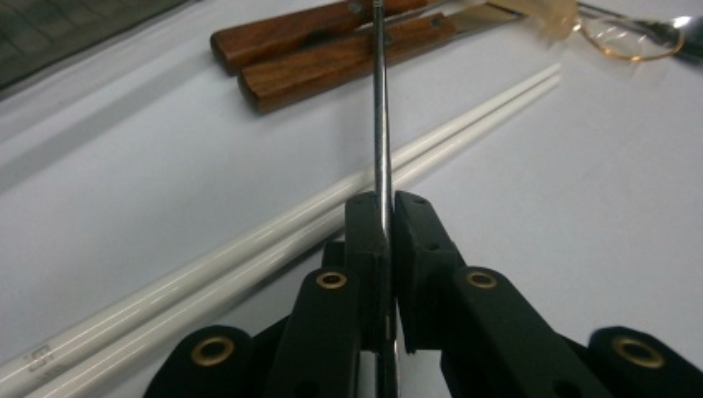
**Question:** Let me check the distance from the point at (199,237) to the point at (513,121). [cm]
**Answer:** 12.9 cm

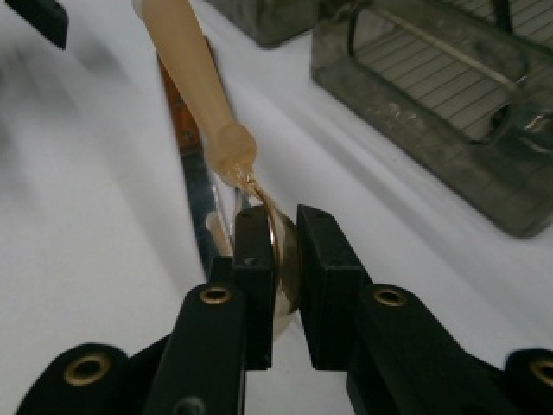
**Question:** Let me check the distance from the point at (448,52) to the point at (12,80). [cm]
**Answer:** 27.2 cm

